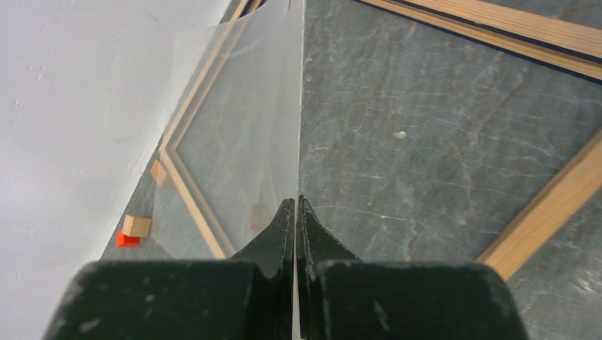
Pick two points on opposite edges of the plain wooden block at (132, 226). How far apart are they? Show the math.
Physical size: about 3.8 cm
Endpoints: (123, 225), (149, 228)
Apparent size = sqrt((149 - 123)^2 + (228 - 225)^2) = 26 px
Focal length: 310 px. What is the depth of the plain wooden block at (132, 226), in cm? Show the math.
Distance from the camera = focal length * physical size / apparent size = 310 * 3.8 / 26 = 45.3 cm
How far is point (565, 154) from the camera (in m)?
0.19
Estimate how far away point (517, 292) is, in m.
0.19
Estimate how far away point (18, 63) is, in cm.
39.9
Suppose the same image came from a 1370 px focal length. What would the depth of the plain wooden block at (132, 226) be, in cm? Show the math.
Distance from the camera = focal length * physical size / apparent size = 1370 * 3.8 / 26 = 200.2 cm
